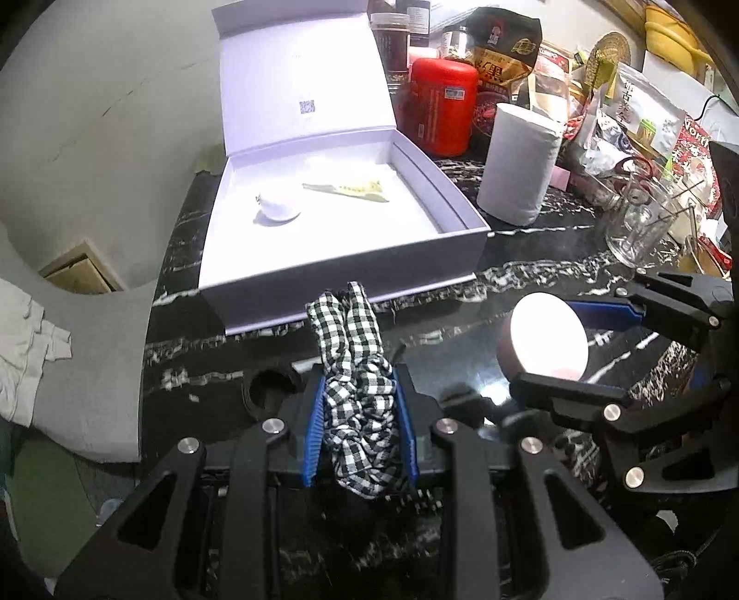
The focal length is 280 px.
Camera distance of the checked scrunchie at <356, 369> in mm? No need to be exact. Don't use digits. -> one hundred seven millimetres
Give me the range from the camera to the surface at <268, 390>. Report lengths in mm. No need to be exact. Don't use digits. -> one hundred eighty-seven millimetres
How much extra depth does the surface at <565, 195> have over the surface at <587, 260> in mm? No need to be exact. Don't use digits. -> eighty-three millimetres
